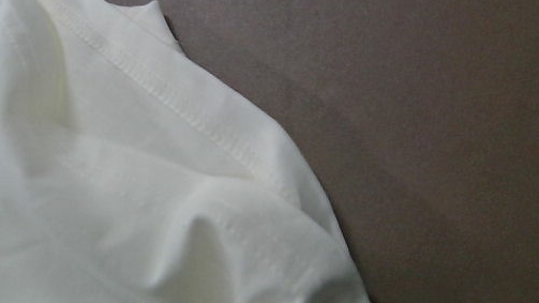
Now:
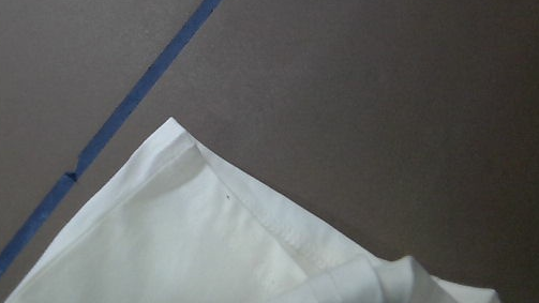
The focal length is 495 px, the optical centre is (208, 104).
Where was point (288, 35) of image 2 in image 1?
out of view
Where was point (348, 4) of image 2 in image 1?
out of view
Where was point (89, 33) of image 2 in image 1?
out of view
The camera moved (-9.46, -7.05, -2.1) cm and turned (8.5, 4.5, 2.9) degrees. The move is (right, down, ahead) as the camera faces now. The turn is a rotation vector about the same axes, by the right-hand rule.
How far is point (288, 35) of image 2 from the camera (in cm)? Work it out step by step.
Same point in image 1: out of view, so can't triangulate
Depth ≈ 28.4 cm
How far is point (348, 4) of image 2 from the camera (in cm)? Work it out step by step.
Same point in image 1: out of view, so can't triangulate
Depth ≈ 28.2 cm
